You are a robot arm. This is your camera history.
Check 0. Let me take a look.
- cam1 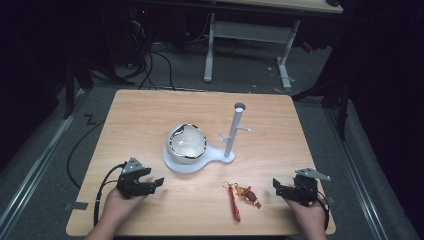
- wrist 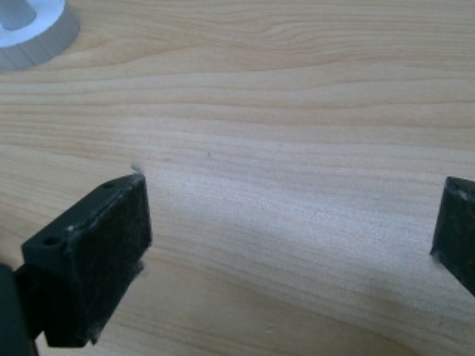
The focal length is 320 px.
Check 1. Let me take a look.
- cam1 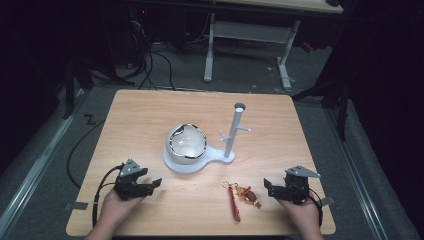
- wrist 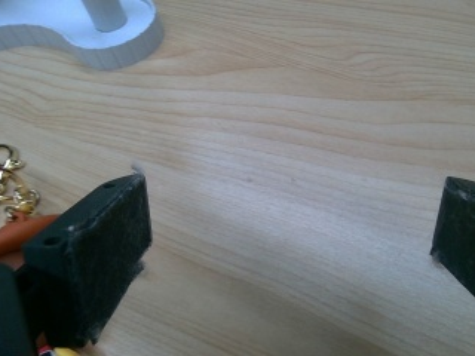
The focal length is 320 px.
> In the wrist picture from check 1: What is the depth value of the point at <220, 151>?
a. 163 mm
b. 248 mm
a
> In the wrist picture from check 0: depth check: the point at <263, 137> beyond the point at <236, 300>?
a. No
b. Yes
b
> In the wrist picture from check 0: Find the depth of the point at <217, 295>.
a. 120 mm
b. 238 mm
a
